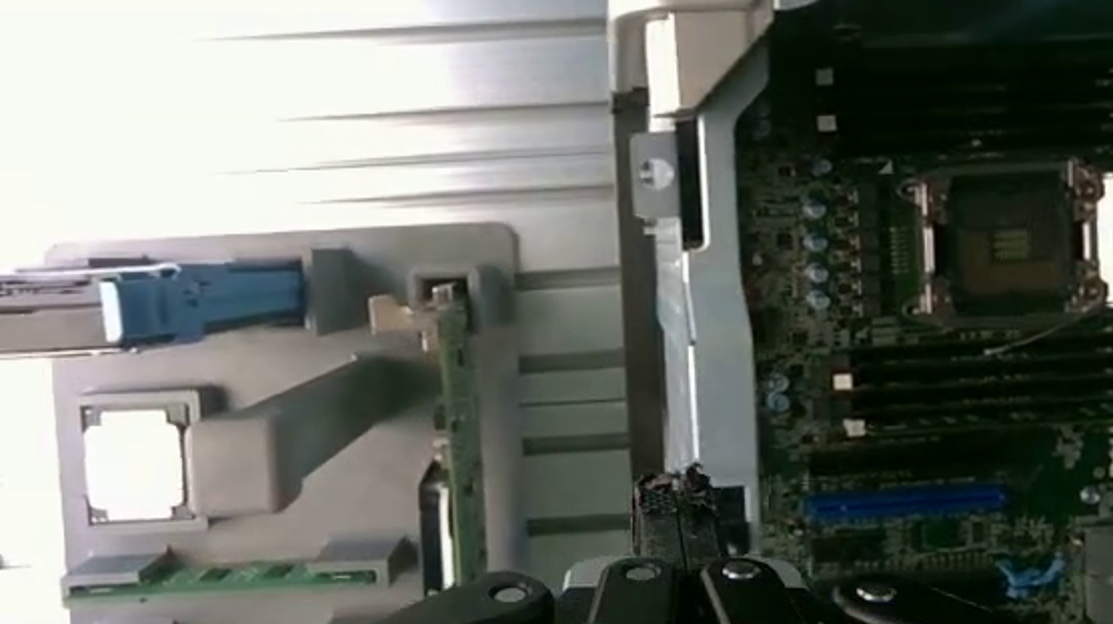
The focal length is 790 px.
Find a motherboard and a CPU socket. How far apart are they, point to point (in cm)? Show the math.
Motherboard: at (1011, 287), depth ≈ 36.3 cm
CPU socket: at (1007, 231), depth ≈ 36.3 cm
Gap across the image ≈ 2.6 cm
Depth gap = 36.3 - 36.3 = 0.0 cm
Distance = √(gap across the image² + depth gap²) = √(2.6² + 0.0²) = 2.6 cm
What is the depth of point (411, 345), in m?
0.372
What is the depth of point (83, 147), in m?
0.370
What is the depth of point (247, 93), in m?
0.371
